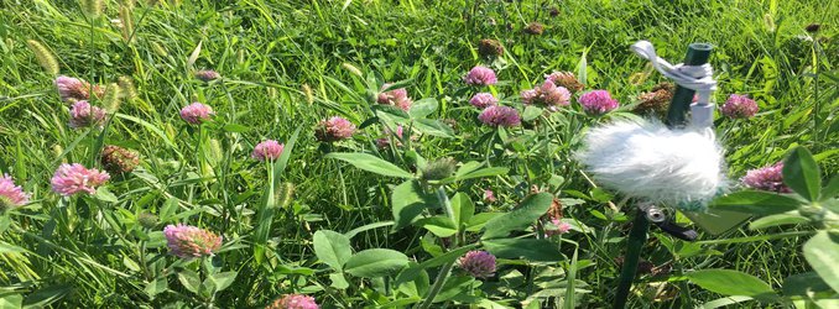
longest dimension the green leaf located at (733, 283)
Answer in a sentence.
Taking its longest dimension, the green leaf located at (733, 283) measures about 1.5 inches.
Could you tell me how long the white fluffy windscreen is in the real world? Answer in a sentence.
At its longest, the white fluffy windscreen measures roughly 2.3 inches.
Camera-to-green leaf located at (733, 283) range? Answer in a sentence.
The range from the camera to the green leaf located at (733, 283) is 17.8 inches.
